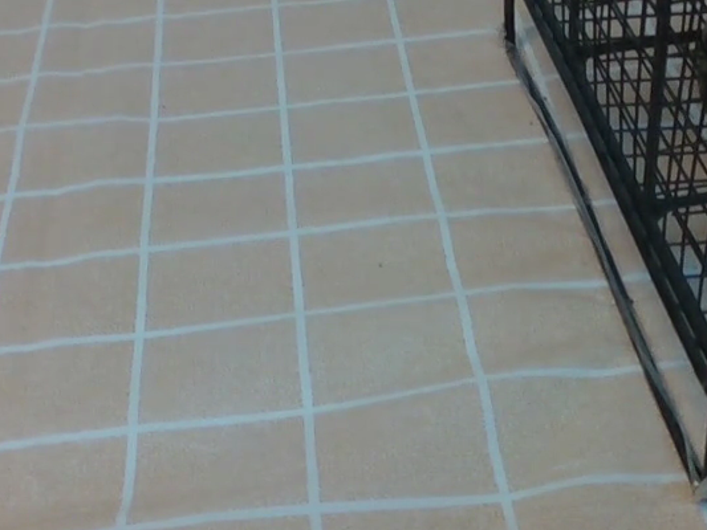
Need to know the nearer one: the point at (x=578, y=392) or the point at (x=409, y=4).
The point at (x=578, y=392)
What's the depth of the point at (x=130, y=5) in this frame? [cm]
Roughly 51.8 cm
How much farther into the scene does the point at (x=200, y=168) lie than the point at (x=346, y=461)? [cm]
Roughly 10.9 cm
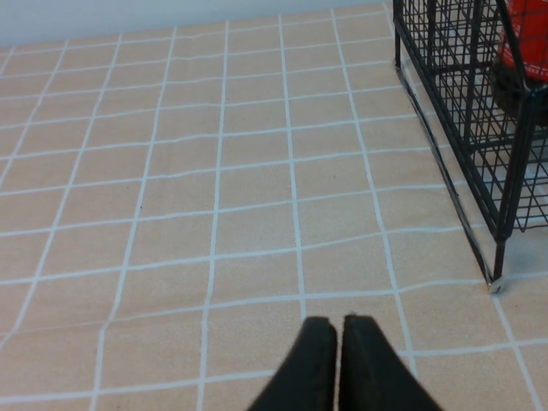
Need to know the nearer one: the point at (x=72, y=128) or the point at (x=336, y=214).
The point at (x=336, y=214)
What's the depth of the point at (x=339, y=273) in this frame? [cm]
Roughly 31.0 cm
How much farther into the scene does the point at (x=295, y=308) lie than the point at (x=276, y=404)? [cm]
Roughly 21.3 cm
